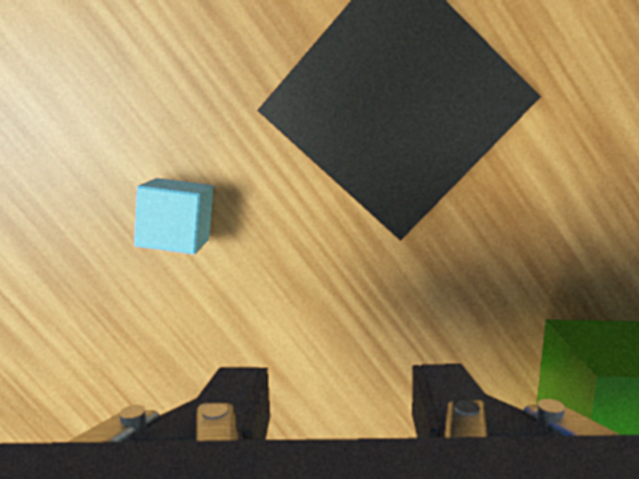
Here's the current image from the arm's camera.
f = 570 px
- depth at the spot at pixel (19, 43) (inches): 6.9
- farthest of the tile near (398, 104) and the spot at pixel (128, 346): spot at pixel (128, 346)
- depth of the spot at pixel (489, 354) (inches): 7.6
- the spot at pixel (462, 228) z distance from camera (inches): 7.2
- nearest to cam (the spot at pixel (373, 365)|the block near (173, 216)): block near (173, 216)
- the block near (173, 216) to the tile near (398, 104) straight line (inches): 3.0
